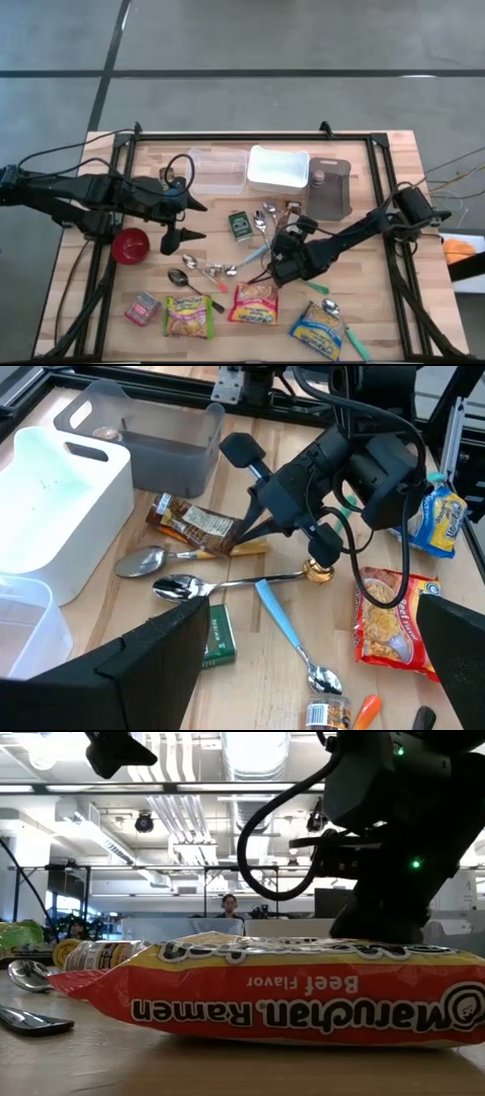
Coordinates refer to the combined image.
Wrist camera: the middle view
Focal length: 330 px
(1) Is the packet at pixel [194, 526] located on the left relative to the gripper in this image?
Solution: yes
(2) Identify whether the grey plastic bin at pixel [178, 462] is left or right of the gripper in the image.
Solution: left
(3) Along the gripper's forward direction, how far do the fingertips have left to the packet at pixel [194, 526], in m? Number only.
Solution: 0.320
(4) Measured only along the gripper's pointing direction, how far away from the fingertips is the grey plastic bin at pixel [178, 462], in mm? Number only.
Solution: 356
